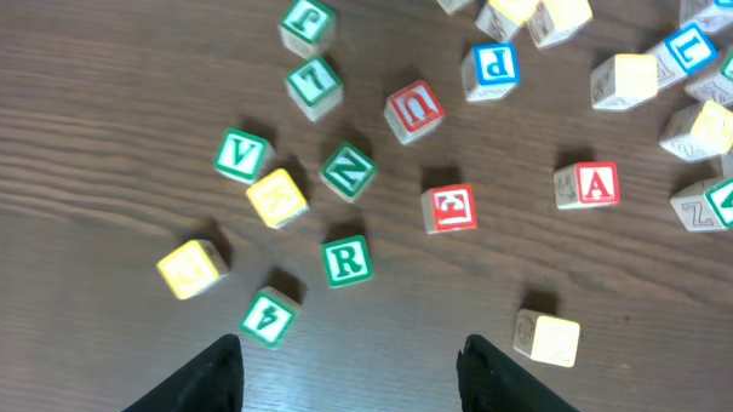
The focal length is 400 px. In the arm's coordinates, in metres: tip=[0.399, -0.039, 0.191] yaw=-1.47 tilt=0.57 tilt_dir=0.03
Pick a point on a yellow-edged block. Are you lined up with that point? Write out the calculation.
Yellow-edged block: pixel (276, 198)
Where the gripper would land: (334, 293)
Error right in the picture ≈ -0.041 m
Error up in the picture ≈ 0.065 m
Picture right, in the arm's axes = (cos(yaw), sin(yaw)) = (cos(-1.47), sin(-1.47)) = (0.101, -0.995)
Picture up, in the arm's axes = (-sin(yaw), cos(yaw)) = (0.995, 0.101)
Move = error right · picture right + error up · picture up = -0.041 · (0.101, -0.995) + 0.065 · (0.995, 0.101) = (0.061, 0.047) m
New position = tip + move = (0.399, -0.039) + (0.061, 0.047) = (0.460, 0.008) m
Length of the move = √(0.061² + 0.047²) = 0.077 m
Lined up (within 0.02 m)? 0.077 ≥ 0.02, so no
